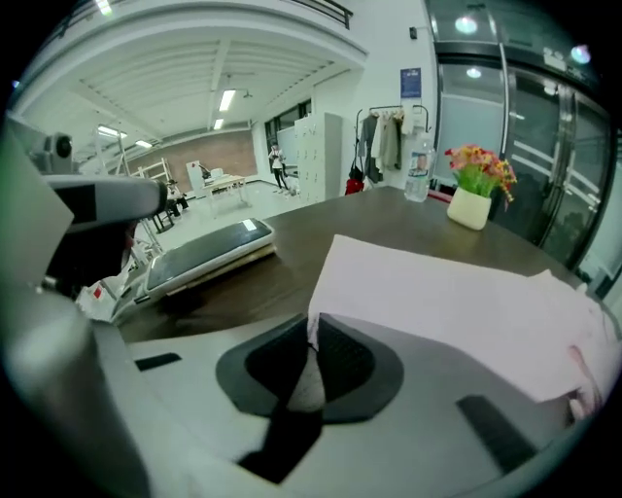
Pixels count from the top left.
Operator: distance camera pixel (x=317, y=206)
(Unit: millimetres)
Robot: about 340 millimetres
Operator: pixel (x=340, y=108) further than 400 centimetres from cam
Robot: nope
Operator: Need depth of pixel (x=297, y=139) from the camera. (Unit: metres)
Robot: about 2.646 metres
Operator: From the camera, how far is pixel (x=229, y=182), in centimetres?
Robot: about 292.4 centimetres
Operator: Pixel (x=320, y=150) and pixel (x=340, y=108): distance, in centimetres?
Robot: about 91.7 centimetres
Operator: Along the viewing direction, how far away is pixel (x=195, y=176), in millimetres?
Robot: about 4561 millimetres
